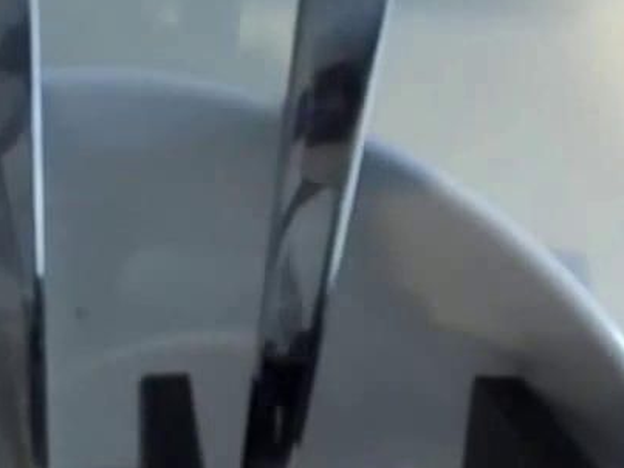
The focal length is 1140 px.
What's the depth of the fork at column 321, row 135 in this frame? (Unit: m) I'd estimate 0.143 meters.
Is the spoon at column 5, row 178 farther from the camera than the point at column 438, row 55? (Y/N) N
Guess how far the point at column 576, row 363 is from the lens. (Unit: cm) Approximately 16.0 centimeters.
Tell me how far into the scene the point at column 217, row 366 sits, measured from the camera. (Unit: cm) Roughly 18.9 centimeters.
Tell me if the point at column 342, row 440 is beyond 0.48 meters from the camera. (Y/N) N
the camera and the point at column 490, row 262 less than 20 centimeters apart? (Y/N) Y
